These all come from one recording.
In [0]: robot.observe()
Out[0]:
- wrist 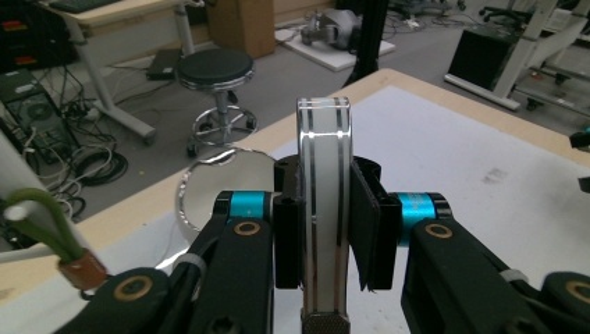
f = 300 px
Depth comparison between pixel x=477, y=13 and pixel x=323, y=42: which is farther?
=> Pixel x=477, y=13
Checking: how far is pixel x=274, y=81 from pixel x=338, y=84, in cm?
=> 44cm
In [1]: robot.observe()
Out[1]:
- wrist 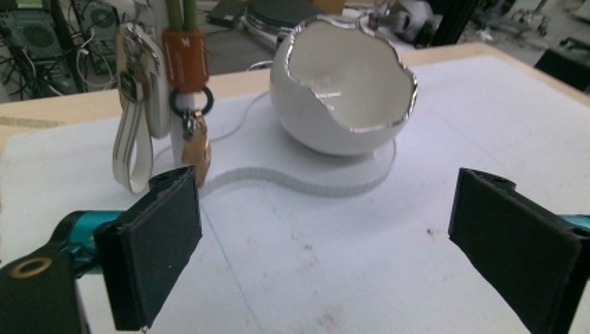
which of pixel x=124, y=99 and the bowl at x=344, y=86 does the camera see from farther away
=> The bowl at x=344, y=86
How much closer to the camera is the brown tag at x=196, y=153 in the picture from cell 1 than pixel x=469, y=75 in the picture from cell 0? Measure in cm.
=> 178cm
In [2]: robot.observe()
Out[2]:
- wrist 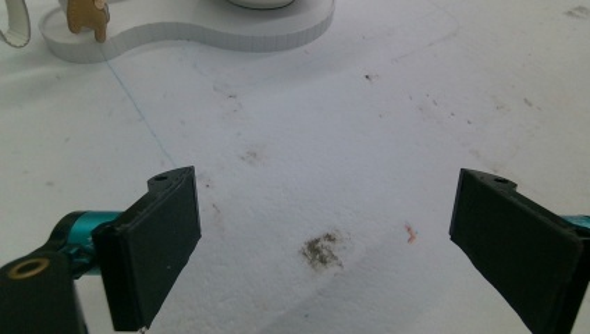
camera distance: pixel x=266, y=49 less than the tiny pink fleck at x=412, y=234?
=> Nope
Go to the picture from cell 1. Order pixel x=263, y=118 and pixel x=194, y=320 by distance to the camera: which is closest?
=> Pixel x=194, y=320
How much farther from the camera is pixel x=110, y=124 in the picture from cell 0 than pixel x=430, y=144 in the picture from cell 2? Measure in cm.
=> 147cm
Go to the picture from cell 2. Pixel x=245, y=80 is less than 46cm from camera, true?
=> Yep
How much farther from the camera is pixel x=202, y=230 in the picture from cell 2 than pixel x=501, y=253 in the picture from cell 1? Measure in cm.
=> 9cm
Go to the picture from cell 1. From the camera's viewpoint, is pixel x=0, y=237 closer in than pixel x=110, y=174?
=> Yep
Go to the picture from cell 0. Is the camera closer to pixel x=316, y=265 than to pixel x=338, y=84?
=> Yep
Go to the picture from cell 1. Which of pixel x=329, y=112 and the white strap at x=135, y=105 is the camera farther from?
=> Pixel x=329, y=112
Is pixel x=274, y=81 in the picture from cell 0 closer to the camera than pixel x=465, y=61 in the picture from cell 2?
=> Nope
